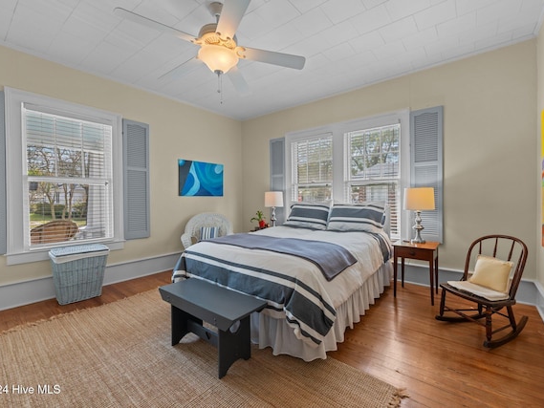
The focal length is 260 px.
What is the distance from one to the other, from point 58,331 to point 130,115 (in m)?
2.83

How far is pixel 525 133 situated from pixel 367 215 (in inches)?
72.3

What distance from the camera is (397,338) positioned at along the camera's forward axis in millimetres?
2169

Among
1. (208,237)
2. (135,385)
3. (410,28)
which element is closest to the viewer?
(135,385)

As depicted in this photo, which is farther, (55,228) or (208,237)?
(208,237)

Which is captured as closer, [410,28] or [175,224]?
[410,28]

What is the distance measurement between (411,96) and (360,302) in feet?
8.98

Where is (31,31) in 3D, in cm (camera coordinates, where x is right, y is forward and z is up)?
(-236, 265, 170)

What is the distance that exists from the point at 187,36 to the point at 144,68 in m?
1.68

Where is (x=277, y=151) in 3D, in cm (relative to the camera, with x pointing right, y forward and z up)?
(12, 492, 98)

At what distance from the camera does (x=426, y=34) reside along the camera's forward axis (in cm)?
265

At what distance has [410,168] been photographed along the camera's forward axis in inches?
136

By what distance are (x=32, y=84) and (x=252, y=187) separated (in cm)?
344

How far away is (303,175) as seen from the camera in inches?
183

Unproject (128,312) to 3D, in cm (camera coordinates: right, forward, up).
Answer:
(-149, 278, -114)

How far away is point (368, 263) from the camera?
259cm

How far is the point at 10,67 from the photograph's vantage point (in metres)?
2.92

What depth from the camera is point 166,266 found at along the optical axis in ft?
14.2

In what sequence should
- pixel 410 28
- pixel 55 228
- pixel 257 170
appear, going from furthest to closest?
pixel 257 170 > pixel 55 228 > pixel 410 28

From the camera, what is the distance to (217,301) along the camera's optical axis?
1.90 m

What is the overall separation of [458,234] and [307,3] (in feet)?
9.90

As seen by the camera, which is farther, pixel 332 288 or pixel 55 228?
pixel 55 228

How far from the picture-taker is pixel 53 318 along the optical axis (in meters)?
2.66
